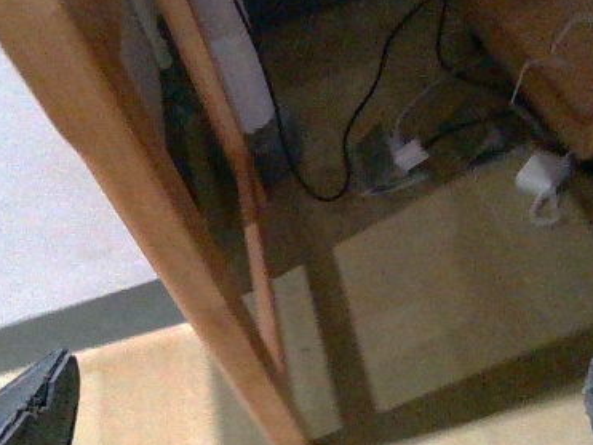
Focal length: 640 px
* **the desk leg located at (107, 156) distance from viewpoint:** 34.7 cm.
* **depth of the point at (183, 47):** 82.3 cm.
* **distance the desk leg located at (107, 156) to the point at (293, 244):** 67.0 cm.
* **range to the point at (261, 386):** 57.2 cm.
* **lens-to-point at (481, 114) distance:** 110.5 cm.
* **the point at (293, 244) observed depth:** 100.7 cm.
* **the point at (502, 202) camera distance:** 97.3 cm.
